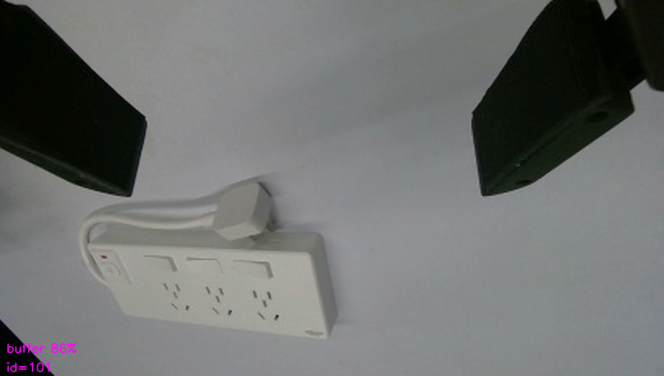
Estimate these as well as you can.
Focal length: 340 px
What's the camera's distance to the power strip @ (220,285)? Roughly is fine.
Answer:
Looks like 11 inches.
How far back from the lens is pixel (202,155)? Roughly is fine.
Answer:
Approximately 10 inches.
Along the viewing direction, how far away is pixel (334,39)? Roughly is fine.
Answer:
About 8 inches.
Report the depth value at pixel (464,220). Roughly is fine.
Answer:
About 9 inches.
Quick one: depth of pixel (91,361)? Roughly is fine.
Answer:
18 inches from the camera.
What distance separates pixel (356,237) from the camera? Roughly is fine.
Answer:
Its depth is about 10 inches.
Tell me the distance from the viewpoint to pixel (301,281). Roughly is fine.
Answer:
It's about 10 inches away.
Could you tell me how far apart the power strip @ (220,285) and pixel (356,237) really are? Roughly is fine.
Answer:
It comes to 5 inches.
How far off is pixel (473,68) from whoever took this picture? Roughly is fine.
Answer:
Roughly 7 inches from the viewpoint.
